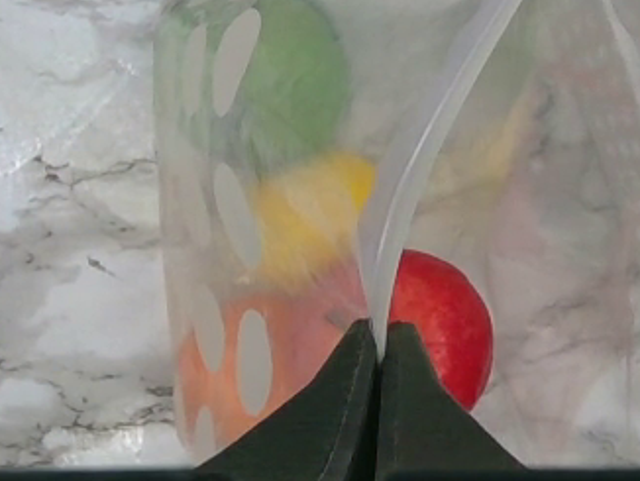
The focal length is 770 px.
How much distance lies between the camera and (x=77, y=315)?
0.378m

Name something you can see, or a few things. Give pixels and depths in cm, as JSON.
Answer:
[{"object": "zip-top bag", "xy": [572, 152], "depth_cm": 38.3}]

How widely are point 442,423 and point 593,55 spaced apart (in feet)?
1.033

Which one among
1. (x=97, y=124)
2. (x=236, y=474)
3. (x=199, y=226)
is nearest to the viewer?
(x=236, y=474)

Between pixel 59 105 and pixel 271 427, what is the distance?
0.312m

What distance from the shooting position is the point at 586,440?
1.294 feet

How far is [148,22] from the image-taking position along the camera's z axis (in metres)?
0.370

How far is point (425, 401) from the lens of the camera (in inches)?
3.91

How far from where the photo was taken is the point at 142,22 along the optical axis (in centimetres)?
37.0

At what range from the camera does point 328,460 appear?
0.081m

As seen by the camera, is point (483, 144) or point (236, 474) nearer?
point (236, 474)

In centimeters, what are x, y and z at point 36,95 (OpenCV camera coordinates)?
(-12.8, -6.7, 37.0)

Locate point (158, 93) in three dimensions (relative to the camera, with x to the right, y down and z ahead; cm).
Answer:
(-7.4, -6.8, 36.8)

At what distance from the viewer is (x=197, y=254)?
34.3 cm

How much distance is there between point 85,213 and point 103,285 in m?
0.035

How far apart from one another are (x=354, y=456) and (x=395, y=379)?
0.087 ft

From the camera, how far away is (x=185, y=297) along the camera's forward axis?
1.173 ft
